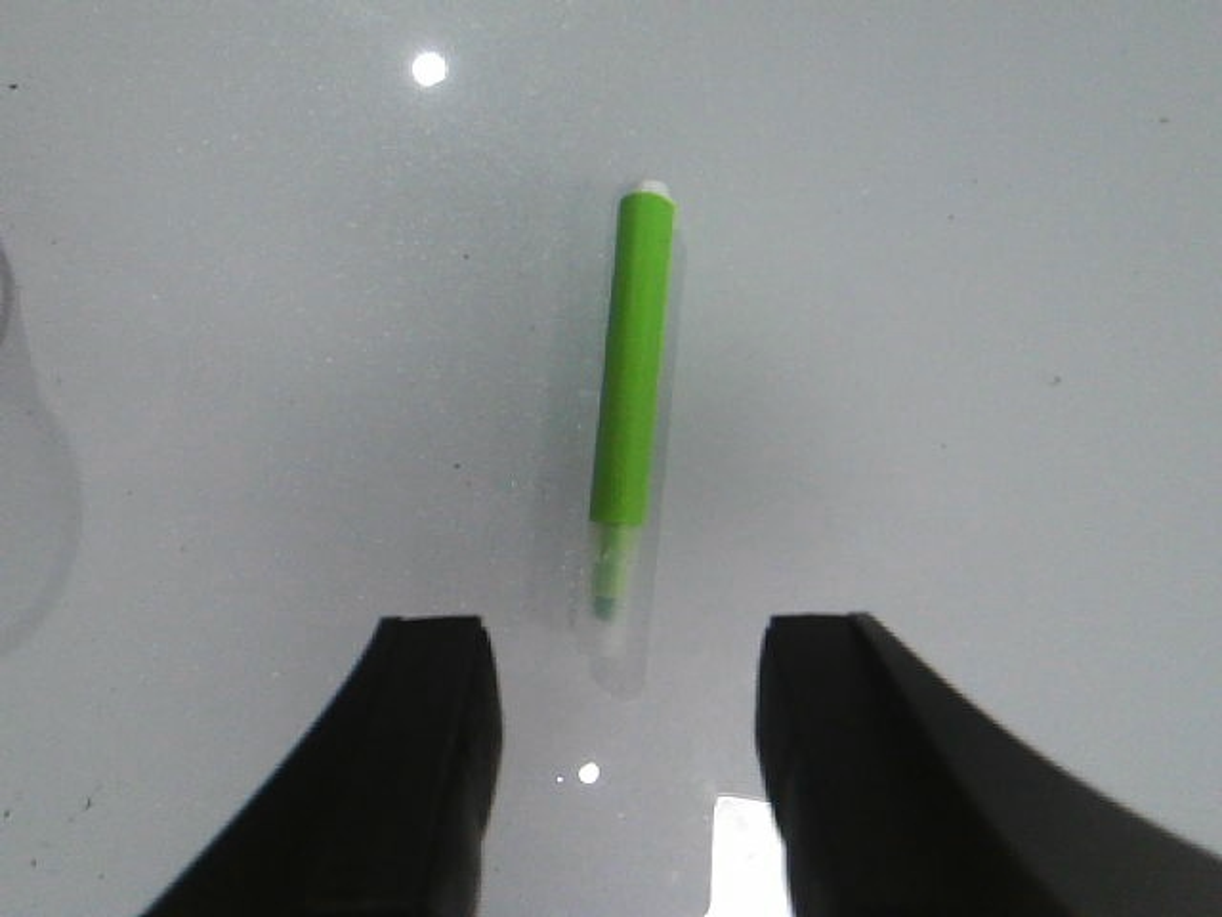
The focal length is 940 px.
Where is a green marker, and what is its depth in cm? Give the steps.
Position in the image: (646, 209)
Edges: (602, 398), (655, 403)
Size in the image = sqrt((655 - 602)^2 + (403 - 398)^2) = 53 px
Physical size: about 1.5 cm
Depth = focal length * physical size / size in the image = 940 * 1.5 / 53 = 26.6 cm
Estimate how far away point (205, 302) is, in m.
0.279
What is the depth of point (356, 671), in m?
0.100
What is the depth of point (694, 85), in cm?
28.4
